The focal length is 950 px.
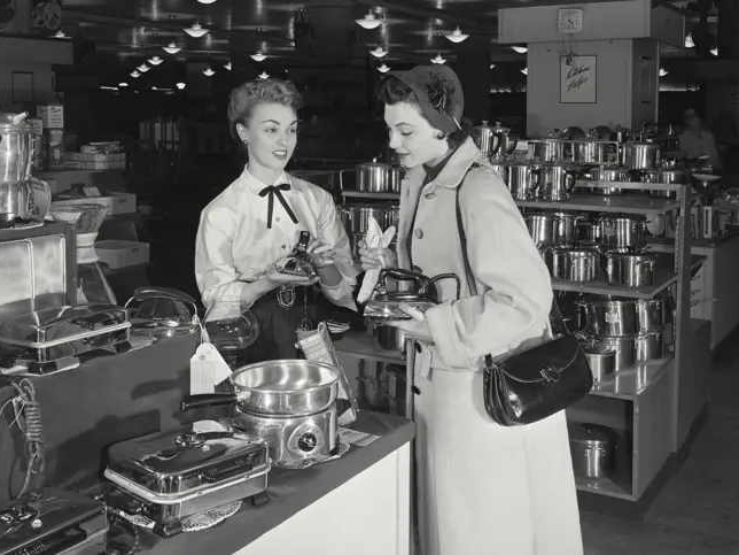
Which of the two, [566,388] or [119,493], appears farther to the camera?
[566,388]

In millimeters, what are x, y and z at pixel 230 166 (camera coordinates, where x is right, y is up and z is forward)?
(-3484, 2782, 23699)

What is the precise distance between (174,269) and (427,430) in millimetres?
8531

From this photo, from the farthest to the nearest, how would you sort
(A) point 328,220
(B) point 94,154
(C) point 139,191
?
(C) point 139,191, (B) point 94,154, (A) point 328,220

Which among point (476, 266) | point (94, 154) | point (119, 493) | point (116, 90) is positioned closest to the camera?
point (119, 493)

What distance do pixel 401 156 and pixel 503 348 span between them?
1.96 ft

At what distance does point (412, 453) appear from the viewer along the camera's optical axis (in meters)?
3.14

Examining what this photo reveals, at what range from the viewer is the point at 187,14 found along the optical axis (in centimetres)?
1815

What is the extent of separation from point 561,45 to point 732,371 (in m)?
3.78

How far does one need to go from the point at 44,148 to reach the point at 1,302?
27.5 feet

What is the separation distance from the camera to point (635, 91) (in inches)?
353

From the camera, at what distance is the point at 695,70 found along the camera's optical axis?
1677cm

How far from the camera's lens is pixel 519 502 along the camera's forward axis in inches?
105

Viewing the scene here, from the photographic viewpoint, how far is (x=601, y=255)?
15.1 feet

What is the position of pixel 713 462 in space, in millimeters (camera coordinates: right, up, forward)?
(1809, -972, 4994)

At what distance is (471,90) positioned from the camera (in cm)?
2307

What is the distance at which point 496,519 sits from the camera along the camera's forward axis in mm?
2670

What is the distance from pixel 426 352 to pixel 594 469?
202 cm

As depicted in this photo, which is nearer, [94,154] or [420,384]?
[420,384]

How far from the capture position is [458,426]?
268 centimetres

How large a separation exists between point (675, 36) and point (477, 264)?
799 centimetres

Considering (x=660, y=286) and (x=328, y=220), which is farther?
(x=660, y=286)

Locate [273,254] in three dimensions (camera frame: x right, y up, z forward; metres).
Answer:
(-0.33, 0.08, 3.26)
